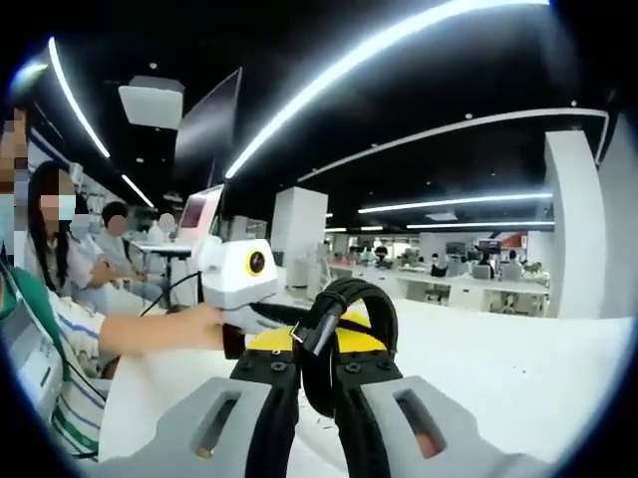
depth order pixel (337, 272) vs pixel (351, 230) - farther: pixel (351, 230)
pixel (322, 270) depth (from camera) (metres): 3.7
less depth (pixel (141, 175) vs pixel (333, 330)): pixel (333, 330)
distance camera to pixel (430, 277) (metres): 2.7
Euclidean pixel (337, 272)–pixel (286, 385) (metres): 3.6
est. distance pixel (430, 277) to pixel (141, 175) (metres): 6.9
